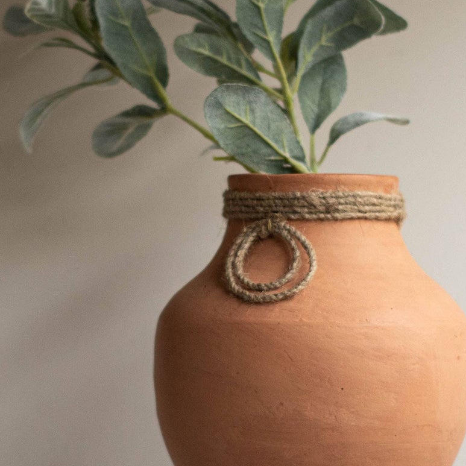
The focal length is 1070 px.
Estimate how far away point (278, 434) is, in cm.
55.2
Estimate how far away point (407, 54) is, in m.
0.799
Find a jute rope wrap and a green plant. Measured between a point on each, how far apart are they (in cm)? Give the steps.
Jute rope wrap: at (277, 226), depth ≈ 59.3 cm
Green plant: at (214, 39), depth ≈ 63.0 cm
Gap in the image plane ≈ 11.4 cm
Depth gap = 63.0 − 59.3 = 3.7 cm
Distance = √(gap in the image plane² + depth gap²) = √(11.4² + 3.7²) = 12.0 cm
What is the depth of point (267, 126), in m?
0.604
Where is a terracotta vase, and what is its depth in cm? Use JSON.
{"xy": [314, 380], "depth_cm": 55.1}
